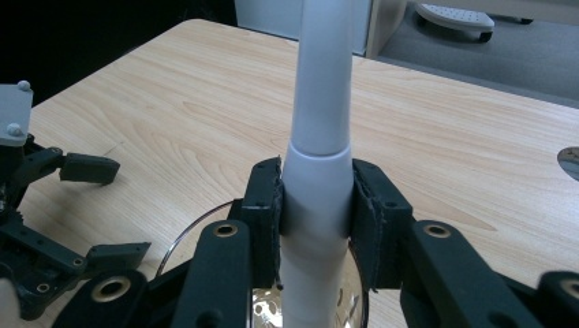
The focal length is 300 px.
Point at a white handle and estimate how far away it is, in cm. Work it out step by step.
Location: (317, 170)
Edge pixels: (284, 163), (351, 164)
Size in pixels = √((351 - 284)² + (164 - 163)²) = 67 px
True size ≈ 2.0 cm
Depth = focal length · true size / size in pixels = 300 · 2.0 / 67 = 9.0 cm
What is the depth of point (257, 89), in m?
0.353
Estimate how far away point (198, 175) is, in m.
0.271
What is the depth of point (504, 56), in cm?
136.3
